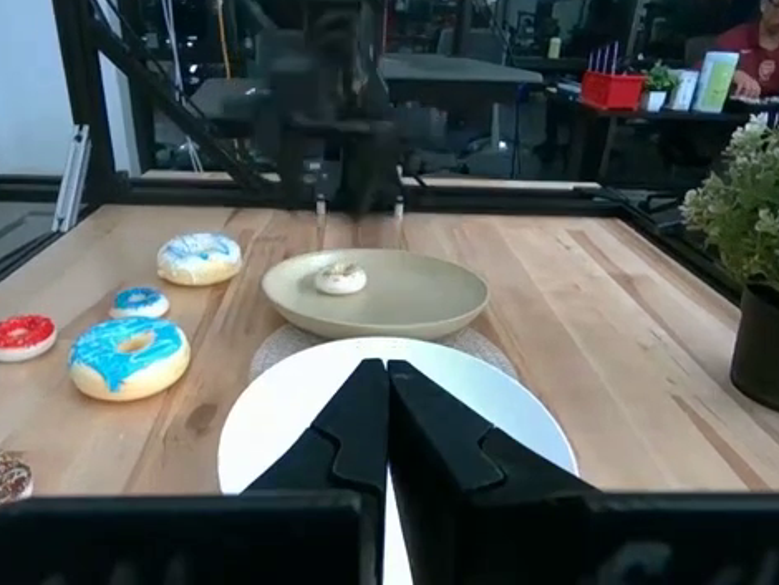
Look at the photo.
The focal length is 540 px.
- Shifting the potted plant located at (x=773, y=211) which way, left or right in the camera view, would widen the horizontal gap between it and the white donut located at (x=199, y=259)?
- Right
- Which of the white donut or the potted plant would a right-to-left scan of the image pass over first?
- The potted plant
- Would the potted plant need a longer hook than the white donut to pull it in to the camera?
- No
